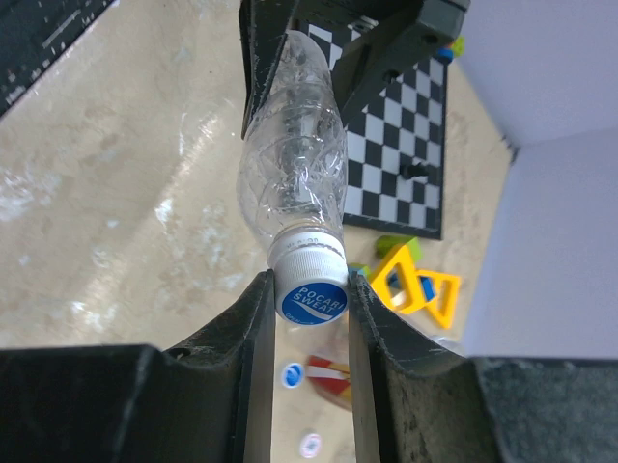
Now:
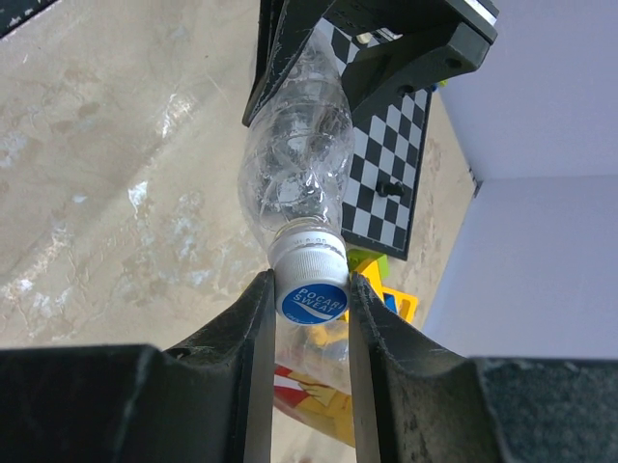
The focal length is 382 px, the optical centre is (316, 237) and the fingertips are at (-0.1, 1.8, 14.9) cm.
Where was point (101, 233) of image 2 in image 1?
[136, 252]
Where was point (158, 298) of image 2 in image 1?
[196, 305]
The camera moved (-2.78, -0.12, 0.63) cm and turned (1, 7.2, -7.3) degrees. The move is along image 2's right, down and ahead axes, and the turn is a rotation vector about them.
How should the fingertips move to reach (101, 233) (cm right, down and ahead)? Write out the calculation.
Match in image 1: (136, 252)
Lens distortion: small
With the camera's turn undone = (136, 252) rotated by (-1, -7.2, 7.3) degrees = (72, 232)
Parallax in x = 72 − 101 = -29 px
Pixels from centre = 72 − 316 = -244 px
Depth = (focal length × move right − pixels from centre × move ahead) / parallax = (382 × (-2.78) − (-244) × 0.63) / (-29) = (-1061.96 − (-153.72)) / (-29) = -908.24 / (-29) = 31.3 cm
Right of the camera ≈ -17.9 cm
Down from the camera ≈ -0.3 cm
Offset = (right, down, depth) − fingertips = (-17.9, -0.3, 31.3) − (-0.1, 1.8, 14.9) = (-17.8, -2.1, 16.4) cm
Between the fingers? no
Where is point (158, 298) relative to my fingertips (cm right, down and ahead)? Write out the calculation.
Match in image 1: (196, 305)
Lens distortion: small
With the camera's turn undone = (196, 305) rotated by (-1, -7.2, 7.3) degrees = (132, 296)
Parallax in x = 132 − 158 = -26 px
Pixels from centre = 132 − 316 = -184 px
Depth = (focal length × move right − pixels from centre × move ahead) / parallax = (382 × (-2.78) − (-184) × 0.63) / (-26) = (-1061.96 − (-115.92)) / (-26) = -946.04 / (-26) = 36.4 cm
Right of the camera = (x − centre x) × depth / focal length = (158 − 316) × 36.4 / 382 = -15.1 cm
Down from the camera = (y − centre y) × depth / focal length = (298 − 237) × 36.4 / 382 = 5.8 cm
Offset = (right, down, depth) − fingertips = (-15.1, 5.8, 36.4) − (-0.1, 1.8, 14.9) = (-15.0, 4.0, 21.5) cm
Between the fingers? no
